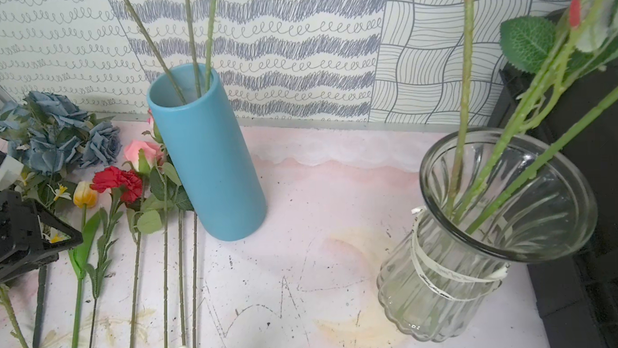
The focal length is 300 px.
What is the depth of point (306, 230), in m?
0.435
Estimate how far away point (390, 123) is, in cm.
54.2
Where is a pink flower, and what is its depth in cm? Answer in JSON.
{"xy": [143, 164], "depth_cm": 48.4}
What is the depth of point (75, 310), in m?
0.405
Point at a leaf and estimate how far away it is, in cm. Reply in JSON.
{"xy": [528, 32], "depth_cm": 19.8}
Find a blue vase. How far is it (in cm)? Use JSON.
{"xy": [200, 128], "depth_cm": 28.5}
